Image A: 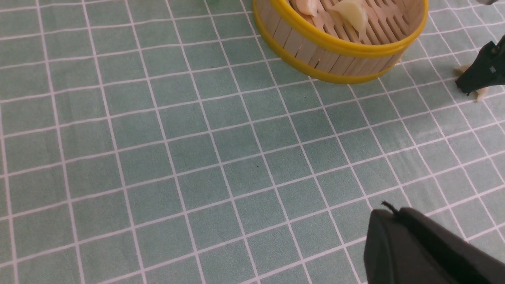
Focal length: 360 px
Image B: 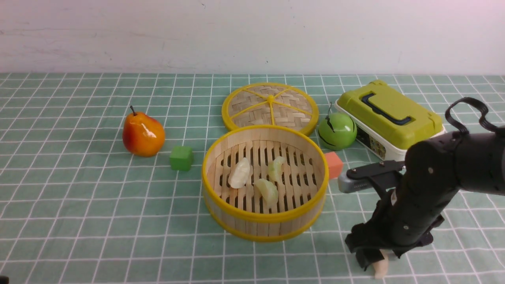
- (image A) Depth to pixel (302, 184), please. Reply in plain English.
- Pixel (302, 184) is at a depth of 38.5 centimeters.
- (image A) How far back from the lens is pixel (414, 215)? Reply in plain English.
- Pixel (414, 215) sits 10.7 centimeters from the camera.
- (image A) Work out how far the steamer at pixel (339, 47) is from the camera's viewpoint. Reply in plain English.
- The distance between the lens and the steamer at pixel (339, 47) is 40.1 centimeters.
